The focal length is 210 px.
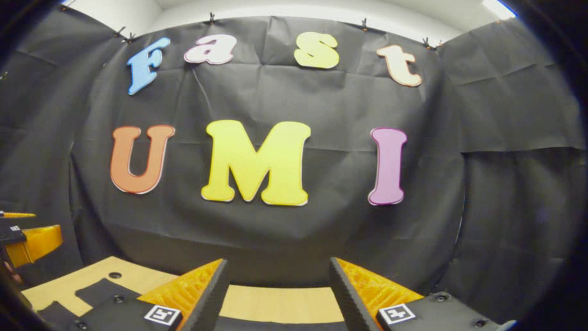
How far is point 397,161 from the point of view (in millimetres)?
694

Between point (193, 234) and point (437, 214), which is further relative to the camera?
point (437, 214)

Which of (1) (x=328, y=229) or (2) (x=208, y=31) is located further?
(2) (x=208, y=31)

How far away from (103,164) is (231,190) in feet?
1.849

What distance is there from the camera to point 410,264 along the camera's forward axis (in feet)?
2.157

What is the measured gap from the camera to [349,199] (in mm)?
648

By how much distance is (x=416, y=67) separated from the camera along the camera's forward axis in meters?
0.808

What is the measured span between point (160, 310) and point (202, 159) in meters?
0.639

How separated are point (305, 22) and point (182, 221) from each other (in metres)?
1.153

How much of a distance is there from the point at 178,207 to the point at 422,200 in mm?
900

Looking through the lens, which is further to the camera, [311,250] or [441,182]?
[441,182]

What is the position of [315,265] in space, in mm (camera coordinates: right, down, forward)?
(77, 378, 617)

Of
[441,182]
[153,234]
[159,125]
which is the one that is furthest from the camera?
[441,182]

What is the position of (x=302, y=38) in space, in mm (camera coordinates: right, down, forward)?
(54, -659, 783)

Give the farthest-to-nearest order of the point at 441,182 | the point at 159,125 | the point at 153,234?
1. the point at 441,182
2. the point at 159,125
3. the point at 153,234

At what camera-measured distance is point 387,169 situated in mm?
683

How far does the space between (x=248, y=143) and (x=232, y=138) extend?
0.056 m

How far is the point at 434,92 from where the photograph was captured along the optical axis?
775 mm

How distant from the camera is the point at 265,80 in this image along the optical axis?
2.340ft

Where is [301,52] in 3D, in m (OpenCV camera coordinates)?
(0.040, -0.550, 0.766)

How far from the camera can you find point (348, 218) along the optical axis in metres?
0.642

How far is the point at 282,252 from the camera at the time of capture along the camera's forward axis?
604 mm

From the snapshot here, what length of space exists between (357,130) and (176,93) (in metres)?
0.694
